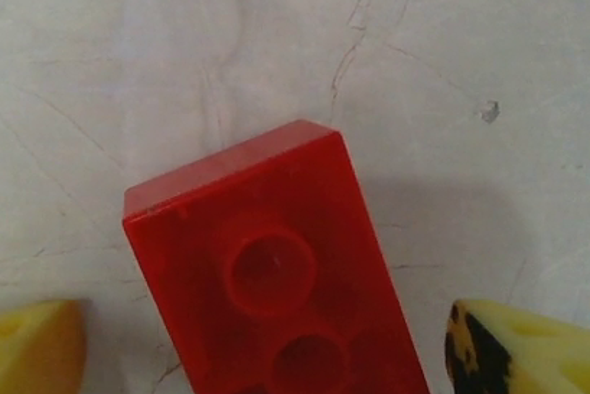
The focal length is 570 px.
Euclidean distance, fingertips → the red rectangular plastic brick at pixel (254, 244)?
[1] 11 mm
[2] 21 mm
[2]
